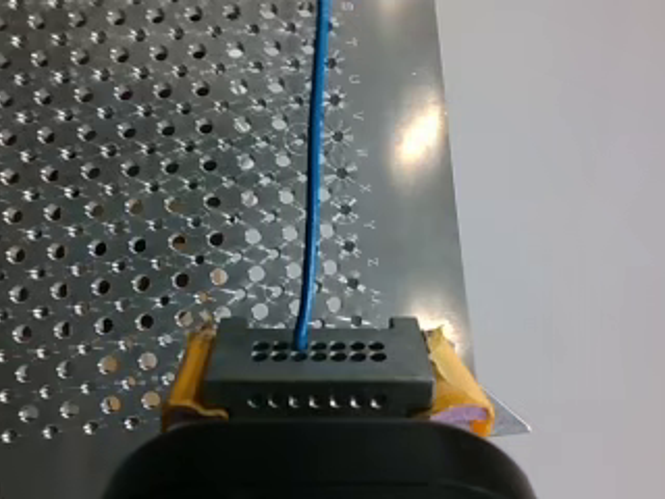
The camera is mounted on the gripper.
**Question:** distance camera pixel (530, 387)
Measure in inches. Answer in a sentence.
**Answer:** Relative to the camera, pixel (530, 387) sits at a depth of 14.3 in.

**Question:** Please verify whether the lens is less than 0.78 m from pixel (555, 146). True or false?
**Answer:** True

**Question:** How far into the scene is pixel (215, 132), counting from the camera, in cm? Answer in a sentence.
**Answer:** Relative to the camera, pixel (215, 132) sits at a depth of 33.1 cm.

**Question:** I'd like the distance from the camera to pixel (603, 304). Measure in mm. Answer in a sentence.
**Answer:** The camera sees pixel (603, 304) at a depth of 373 mm.

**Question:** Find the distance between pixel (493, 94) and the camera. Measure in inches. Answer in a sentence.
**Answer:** From where the picture was taken, pixel (493, 94) is about 14.4 in away.

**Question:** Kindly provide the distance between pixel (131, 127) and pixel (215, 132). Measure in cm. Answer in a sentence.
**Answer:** A straight line from pixel (131, 127) to pixel (215, 132) would be 4.4 cm long.

